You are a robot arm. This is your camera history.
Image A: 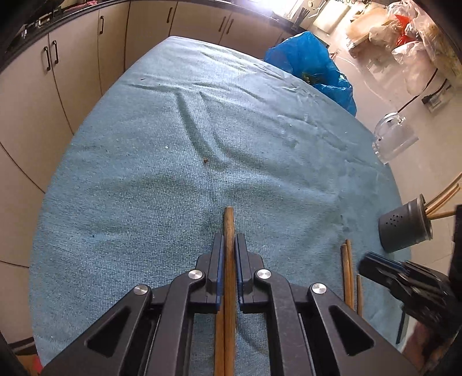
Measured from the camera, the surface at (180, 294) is 2.5 inches away.
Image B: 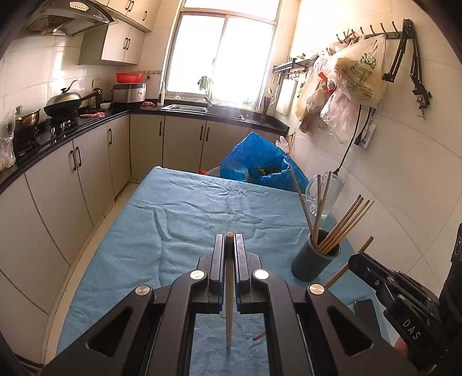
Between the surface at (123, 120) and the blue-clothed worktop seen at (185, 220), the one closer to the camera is the blue-clothed worktop seen at (185, 220).
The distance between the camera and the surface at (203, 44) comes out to 58.3 inches.
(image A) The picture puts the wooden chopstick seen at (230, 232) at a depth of 5.1 inches.
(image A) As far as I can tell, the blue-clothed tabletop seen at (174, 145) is 5.8 inches from the camera.
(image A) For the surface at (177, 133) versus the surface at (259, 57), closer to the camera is the surface at (177, 133).
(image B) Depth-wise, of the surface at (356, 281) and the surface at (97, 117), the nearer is the surface at (356, 281).
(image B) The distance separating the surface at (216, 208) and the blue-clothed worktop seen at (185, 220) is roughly 4.1 inches.
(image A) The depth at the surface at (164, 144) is 5.7 inches.
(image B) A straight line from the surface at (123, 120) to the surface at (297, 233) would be 60.1 inches long.
